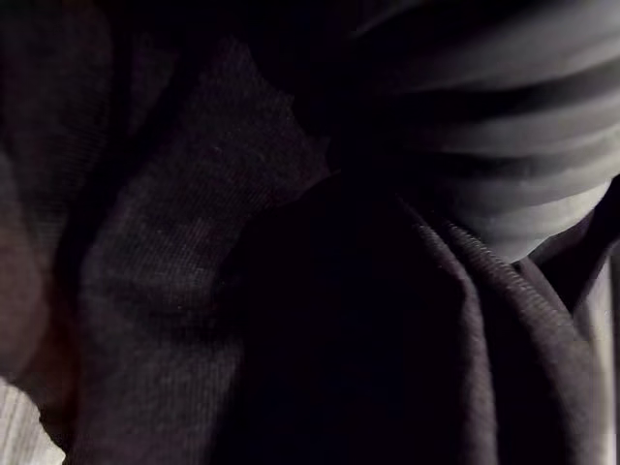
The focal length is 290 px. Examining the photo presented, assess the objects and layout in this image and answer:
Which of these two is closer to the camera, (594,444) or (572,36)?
(594,444)

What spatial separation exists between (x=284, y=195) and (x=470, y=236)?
4.6cm

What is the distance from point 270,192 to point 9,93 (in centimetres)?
7.3

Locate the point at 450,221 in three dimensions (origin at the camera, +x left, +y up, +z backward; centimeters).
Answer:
(-3.0, 0.5, -6.5)

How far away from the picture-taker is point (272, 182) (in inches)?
3.04

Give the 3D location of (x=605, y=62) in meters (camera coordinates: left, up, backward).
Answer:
(-0.072, 0.044, -0.071)

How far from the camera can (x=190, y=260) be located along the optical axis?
69 mm

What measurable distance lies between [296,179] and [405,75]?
0.115 feet

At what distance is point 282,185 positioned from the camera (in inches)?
3.09

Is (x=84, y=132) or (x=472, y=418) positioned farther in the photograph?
(x=84, y=132)

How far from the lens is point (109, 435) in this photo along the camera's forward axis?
56 millimetres

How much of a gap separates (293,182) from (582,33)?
0.076 metres

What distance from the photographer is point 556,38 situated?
0.067 m

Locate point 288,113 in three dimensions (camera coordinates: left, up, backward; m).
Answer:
(0.008, 0.034, -0.079)

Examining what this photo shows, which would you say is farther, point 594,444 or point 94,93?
point 94,93

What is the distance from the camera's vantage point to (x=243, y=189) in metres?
0.074

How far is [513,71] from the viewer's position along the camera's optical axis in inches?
2.92

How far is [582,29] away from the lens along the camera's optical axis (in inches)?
2.55

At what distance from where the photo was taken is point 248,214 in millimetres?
76
